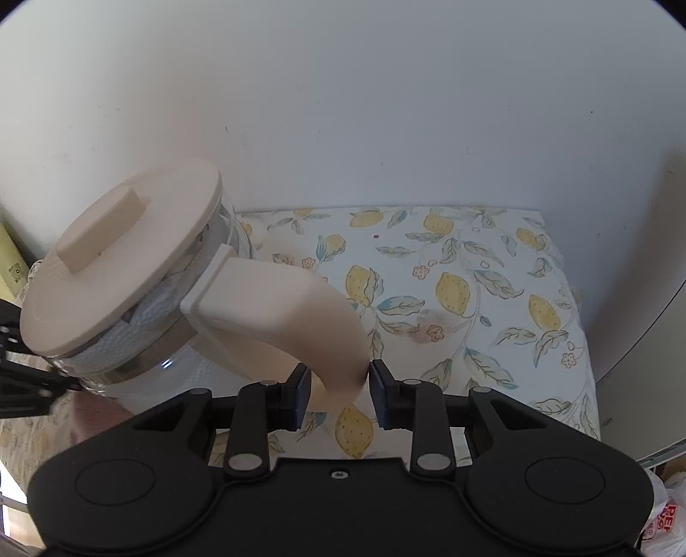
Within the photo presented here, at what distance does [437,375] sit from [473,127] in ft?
0.830

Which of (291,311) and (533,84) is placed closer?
(291,311)

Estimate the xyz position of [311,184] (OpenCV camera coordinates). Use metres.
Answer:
(-0.034, -0.142, 0.378)

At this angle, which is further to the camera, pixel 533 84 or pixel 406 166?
pixel 406 166

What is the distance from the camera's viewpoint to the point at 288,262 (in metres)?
0.339

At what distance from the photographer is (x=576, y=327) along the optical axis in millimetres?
228

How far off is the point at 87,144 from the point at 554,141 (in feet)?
2.148

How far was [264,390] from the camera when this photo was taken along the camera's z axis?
0.091 meters

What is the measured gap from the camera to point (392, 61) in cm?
24.2

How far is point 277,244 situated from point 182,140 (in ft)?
0.650

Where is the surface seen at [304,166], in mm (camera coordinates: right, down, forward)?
(-40, -158, 360)

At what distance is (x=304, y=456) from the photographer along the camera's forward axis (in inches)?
8.42

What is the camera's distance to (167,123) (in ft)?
1.066

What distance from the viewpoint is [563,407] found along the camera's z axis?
0.192 meters

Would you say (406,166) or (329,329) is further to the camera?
(406,166)

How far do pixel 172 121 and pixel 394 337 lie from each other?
14.63 inches

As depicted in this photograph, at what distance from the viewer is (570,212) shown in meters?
0.322
